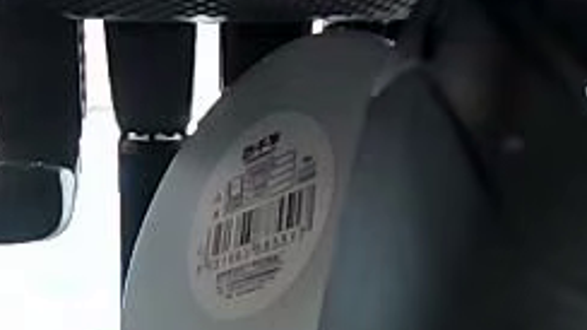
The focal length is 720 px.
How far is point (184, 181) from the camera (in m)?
0.107
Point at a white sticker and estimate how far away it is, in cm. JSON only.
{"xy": [261, 222], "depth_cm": 9.0}
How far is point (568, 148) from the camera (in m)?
0.042
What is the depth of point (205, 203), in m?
0.101
